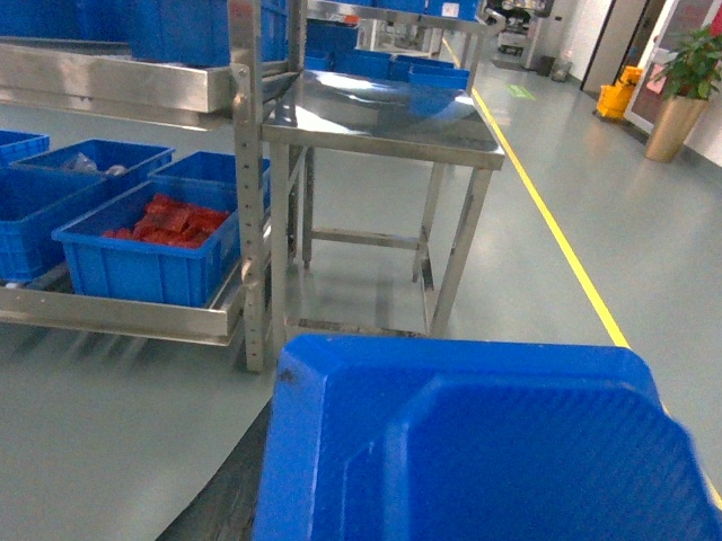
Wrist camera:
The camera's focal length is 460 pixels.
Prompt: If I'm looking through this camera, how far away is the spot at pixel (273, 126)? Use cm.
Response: Around 98.6 cm

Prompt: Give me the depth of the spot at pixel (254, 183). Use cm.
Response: Around 102.9 cm

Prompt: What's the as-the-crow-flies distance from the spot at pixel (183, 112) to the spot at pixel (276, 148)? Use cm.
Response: Around 24.2 cm

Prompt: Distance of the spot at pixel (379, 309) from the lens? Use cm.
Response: Around 176.5 cm

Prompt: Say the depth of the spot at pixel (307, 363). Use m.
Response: Around 0.091 m

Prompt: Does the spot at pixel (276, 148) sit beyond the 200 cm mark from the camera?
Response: Nope

